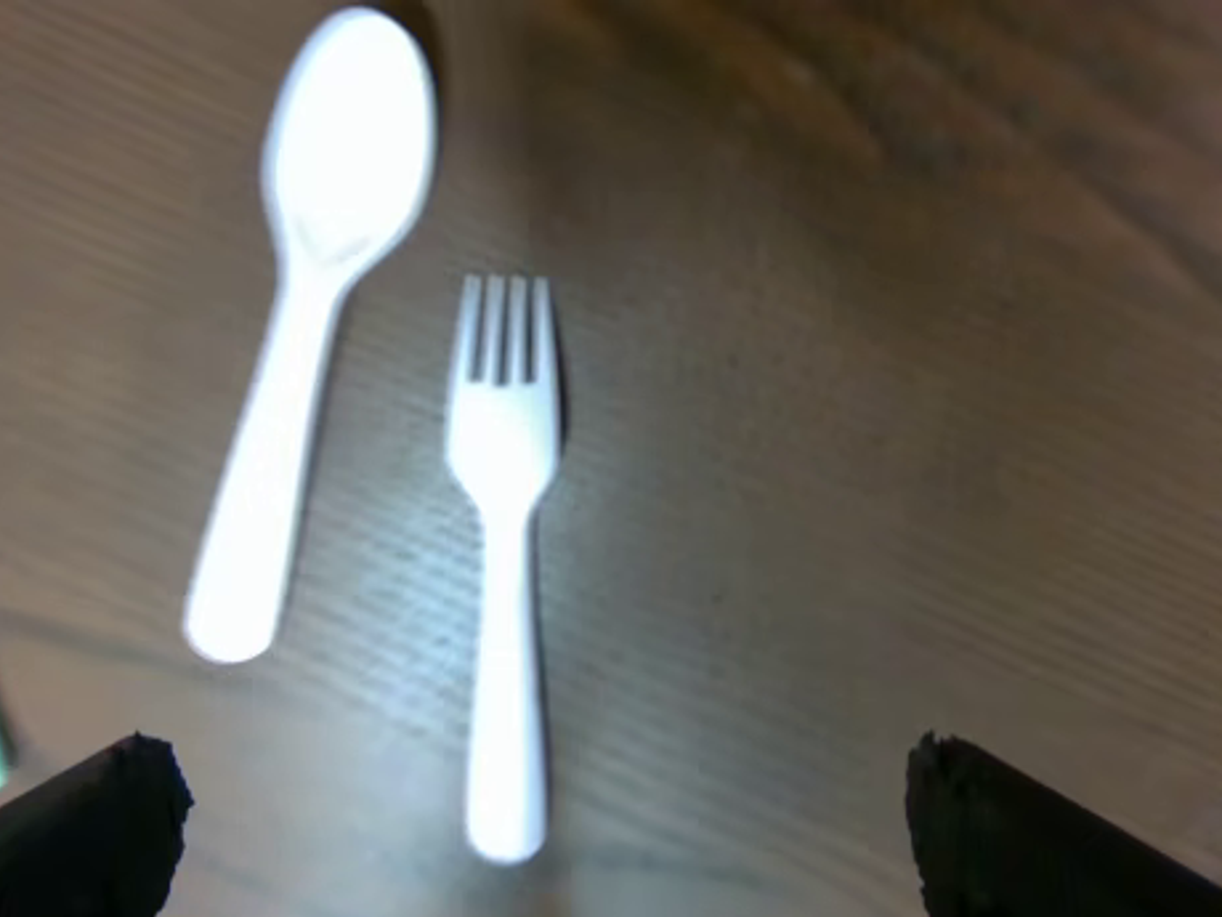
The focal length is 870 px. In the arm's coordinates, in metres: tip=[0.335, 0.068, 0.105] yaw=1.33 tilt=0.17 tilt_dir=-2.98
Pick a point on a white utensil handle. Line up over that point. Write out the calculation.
White utensil handle: at (508, 726)
Spot straight below the gripper: (566, 475)
Offset right in the image ~ -0.014 m
Offset up in the image ~ -0.069 m
Image right, in the arm's axes = (cos(yaw), sin(yaw)) = (cos(1.33), sin(1.33)) = (0.238, 0.971)
Image up, in the arm's axes = (-sin(yaw), cos(yaw)) = (-0.971, 0.238)
Move = offset right * image right + offset up * image up = -0.014 * (0.238, 0.971) + (-0.069) * (-0.971, 0.238) = (0.064, -0.030) m
New position = tip + move = (0.335, 0.068) + (0.064, -0.030) = (0.399, 0.038) m
Length of the move = sqrt(0.064**2 + (-0.030)**2) = 0.071 m
Lined up before moving (within 0.02 m)? 0.071 >= 0.02, so no
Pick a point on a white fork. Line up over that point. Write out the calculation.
White fork: at (503, 413)
Spot straight below the gripper: (566, 475)
Offset right in the image ~ -0.014 m
Offset up in the image ~ 0.017 m
Image right, in the arm's axes = (cos(yaw), sin(yaw)) = (cos(1.33), sin(1.33)) = (0.238, 0.971)
Image up, in the arm's axes = (-sin(yaw), cos(yaw)) = (-0.971, 0.238)
Move = offset right * image right + offset up * image up = -0.014 * (0.238, 0.971) + 0.017 * (-0.971, 0.238) = (-0.020, -0.010) m
New position = tip + move = (0.335, 0.068) + (-0.020, -0.010) = (0.315, 0.058) m
Length of the move = sqrt((-0.020)**2 + (-0.010)**2) = 0.022 m
Lined up before moving (within 0.02 m)? 0.022 >= 0.02, so no
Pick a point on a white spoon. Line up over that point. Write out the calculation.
White spoon: at (349, 147)
Spot straight below the gripper: (566, 475)
Offset right in the image ~ -0.047 m
Offset up in the image ~ 0.074 m
Image right, in the arm's axes = (cos(yaw), sin(yaw)) = (cos(1.33), sin(1.33)) = (0.238, 0.971)
Image up, in the arm's axes = (-sin(yaw), cos(yaw)) = (-0.971, 0.238)
Move = offset right * image right + offset up * image up = -0.047 * (0.238, 0.971) + 0.074 * (-0.971, 0.238) = (-0.083, -0.028) m
New position = tip + move = (0.335, 0.068) + (-0.083, -0.028) = (0.252, 0.040) m
Length of the move = sqrt((-0.083)**2 + (-0.028)**2) = 0.088 m
Lined up before moving (within 0.02 m)? 0.088 >= 0.02, so no
